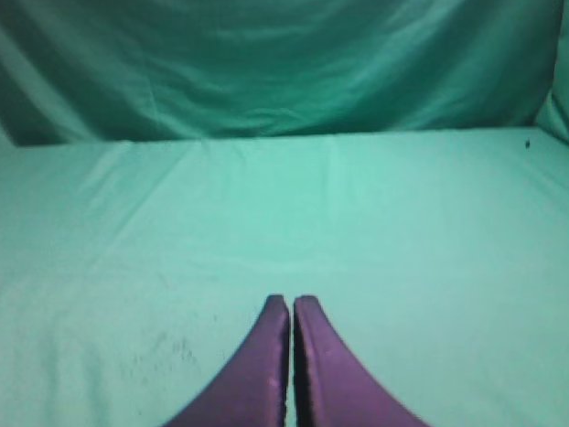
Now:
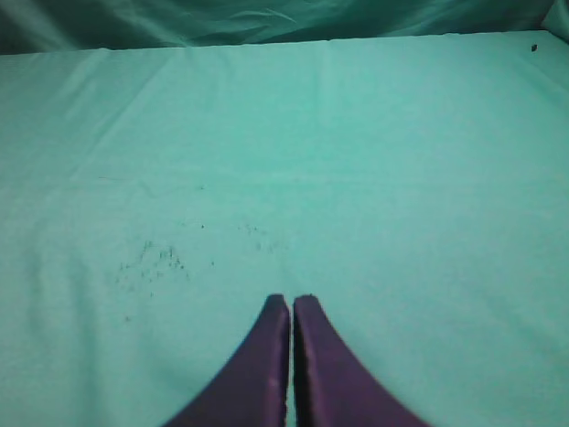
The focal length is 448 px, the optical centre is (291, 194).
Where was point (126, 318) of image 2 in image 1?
[139, 413]
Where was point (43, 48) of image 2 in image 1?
[70, 141]
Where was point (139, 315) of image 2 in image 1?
[151, 410]
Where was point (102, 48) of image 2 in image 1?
[125, 141]
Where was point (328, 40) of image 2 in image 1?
[334, 135]
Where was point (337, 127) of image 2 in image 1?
[344, 219]
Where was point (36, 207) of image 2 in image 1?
[56, 296]
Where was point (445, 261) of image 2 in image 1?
[453, 356]
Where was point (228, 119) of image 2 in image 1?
[241, 210]
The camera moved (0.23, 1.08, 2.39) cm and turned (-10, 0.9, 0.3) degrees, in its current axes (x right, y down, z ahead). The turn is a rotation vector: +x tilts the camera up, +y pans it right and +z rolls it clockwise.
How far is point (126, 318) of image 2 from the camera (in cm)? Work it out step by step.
Match in image 1: (139, 413)
Lens distortion: small
Corrected for the turn = (139, 413) rotated by (10, -0.9, -0.3) degrees = (142, 324)
Shift in x = 142 - 126 = 16 px
Pixels from centre = 142 - 291 = -149 px
Depth = (focal length * move right - pixels from centre * move ahead) / shift = (448 * 0.23 - (-149) * 2.39) / 16 = (103.04 - (-356.11)) / 16 = 459.15 / 16 = 28.7 cm
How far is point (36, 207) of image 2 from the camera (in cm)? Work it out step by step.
Match in image 1: (56, 296)
Lens distortion: small
Corrected for the turn = (56, 296) rotated by (10, -0.9, -0.3) degrees = (53, 218)
Shift in x = 53 - 36 = 17 px
Pixels from centre = 53 - 291 = -238 px
Depth = (focal length * move right - pixels from centre * move ahead) / shift = (448 * 0.23 - (-238) * 2.39) / 17 = (103.04 - (-568.82)) / 17 = 671.86 / 17 = 39.5 cm
